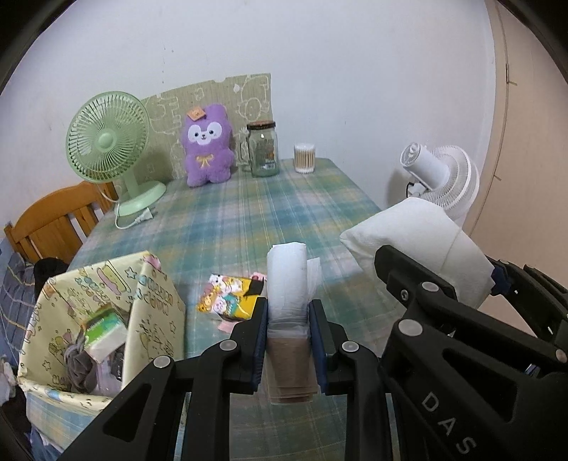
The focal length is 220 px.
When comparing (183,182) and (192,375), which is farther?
(183,182)

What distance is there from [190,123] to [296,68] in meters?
0.33

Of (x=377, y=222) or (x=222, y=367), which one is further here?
(x=377, y=222)

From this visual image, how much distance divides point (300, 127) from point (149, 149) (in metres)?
0.47

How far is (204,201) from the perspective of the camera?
18.28 inches

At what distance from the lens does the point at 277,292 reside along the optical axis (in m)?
0.12

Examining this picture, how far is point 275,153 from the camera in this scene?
0.52m

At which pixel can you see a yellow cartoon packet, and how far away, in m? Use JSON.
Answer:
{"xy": [227, 296], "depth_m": 0.225}

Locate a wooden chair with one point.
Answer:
(53, 220)

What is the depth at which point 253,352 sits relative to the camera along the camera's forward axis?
0.07m

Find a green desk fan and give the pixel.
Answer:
(109, 149)

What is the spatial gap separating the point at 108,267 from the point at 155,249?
17.3cm

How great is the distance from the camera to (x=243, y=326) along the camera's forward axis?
90 millimetres

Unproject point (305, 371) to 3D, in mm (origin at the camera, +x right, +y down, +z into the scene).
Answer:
(9, 59, 91)

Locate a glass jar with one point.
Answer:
[262, 149]

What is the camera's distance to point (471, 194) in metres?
0.46

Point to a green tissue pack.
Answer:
[106, 329]

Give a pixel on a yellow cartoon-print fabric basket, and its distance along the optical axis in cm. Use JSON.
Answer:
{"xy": [153, 304], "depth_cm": 16.2}

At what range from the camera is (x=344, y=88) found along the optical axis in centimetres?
51.4

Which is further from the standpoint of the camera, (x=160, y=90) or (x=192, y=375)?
(x=160, y=90)

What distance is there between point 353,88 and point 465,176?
43.1 cm

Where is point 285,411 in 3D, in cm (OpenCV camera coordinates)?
(-0.1, 15.1, 16.0)

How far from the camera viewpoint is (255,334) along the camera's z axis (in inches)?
3.33
